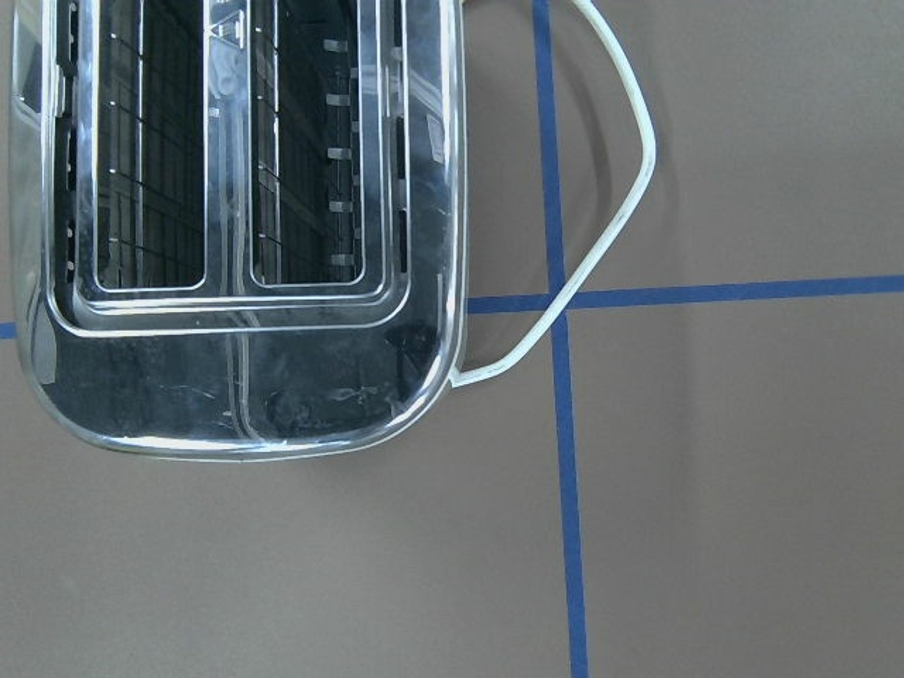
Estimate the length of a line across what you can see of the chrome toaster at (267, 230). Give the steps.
Actual size ≈ 15.2 cm
Endpoints: (12, 230), (465, 230)
Size in pixels = 465 - 12 = 453 px
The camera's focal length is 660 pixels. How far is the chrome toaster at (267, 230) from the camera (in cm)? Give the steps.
Depth = focal length × actual size / size in pixels = 660 × 15.2 / 453 = 22.1 cm
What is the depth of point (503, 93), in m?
0.400
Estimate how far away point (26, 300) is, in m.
0.218
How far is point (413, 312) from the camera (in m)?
0.213
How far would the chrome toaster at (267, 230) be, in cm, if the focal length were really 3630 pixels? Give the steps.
Depth = focal length × actual size / size in pixels = 3630 × 15.2 / 453 = 121.8 cm
